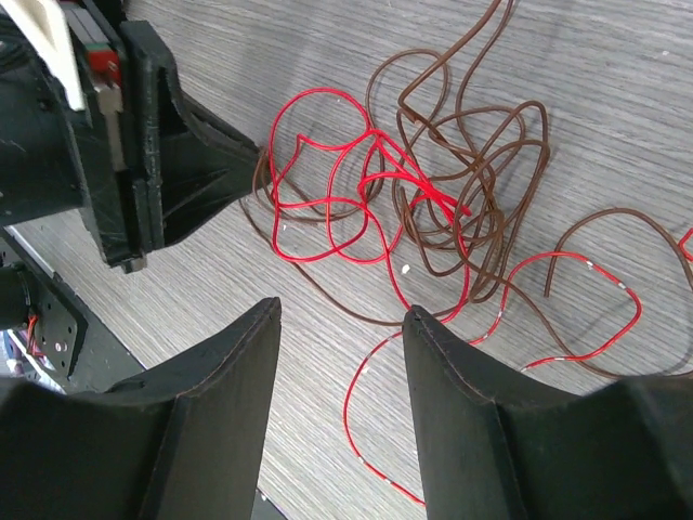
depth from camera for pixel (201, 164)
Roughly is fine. 20 centimeters
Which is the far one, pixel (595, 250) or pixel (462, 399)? pixel (595, 250)
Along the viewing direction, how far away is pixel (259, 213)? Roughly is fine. 26 centimeters
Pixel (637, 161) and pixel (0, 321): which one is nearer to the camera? pixel (637, 161)
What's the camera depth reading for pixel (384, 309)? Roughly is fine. 22 centimeters
